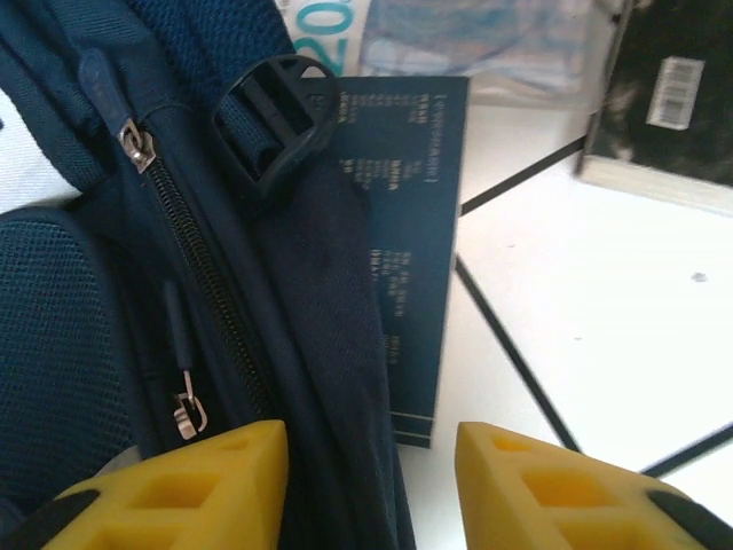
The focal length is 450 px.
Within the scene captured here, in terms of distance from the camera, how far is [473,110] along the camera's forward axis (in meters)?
0.171

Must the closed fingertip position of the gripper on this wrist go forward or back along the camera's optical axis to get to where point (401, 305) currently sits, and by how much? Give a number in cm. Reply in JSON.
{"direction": "forward", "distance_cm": 5.4}

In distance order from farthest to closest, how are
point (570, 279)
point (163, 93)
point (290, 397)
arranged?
point (570, 279)
point (163, 93)
point (290, 397)

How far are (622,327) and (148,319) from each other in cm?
13.9

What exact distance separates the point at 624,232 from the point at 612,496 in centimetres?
11.1

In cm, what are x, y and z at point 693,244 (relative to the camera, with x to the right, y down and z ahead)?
(10.6, -1.1, 14.4)

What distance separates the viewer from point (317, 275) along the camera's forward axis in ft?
0.354

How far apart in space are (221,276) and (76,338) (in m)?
0.042

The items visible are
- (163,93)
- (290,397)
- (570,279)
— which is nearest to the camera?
(290,397)

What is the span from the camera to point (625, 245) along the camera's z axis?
0.148m

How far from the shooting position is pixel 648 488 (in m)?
0.065

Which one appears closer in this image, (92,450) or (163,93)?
(92,450)

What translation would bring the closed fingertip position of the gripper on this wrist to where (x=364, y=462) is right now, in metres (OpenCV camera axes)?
(-0.001, 0.005, 0.001)

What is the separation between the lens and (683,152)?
13.7 centimetres

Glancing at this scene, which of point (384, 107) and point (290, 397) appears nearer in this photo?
point (290, 397)

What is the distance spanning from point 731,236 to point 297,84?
14.1cm

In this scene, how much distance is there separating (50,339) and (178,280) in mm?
38

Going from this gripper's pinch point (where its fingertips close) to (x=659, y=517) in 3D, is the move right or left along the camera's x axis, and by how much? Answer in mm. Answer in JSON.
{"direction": "right", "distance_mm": 37}

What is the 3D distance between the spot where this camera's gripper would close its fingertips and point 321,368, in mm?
19

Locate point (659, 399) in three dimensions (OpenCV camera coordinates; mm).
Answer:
(89, 37, 135)

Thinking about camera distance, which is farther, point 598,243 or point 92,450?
point 598,243

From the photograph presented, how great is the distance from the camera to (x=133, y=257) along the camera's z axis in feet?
0.406

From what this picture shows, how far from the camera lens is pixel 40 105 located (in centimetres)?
13.5

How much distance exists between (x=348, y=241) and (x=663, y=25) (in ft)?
0.435

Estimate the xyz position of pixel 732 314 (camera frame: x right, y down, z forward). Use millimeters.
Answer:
(112, 11, 137)

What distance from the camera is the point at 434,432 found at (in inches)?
5.62

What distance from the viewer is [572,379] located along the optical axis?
14.1 cm
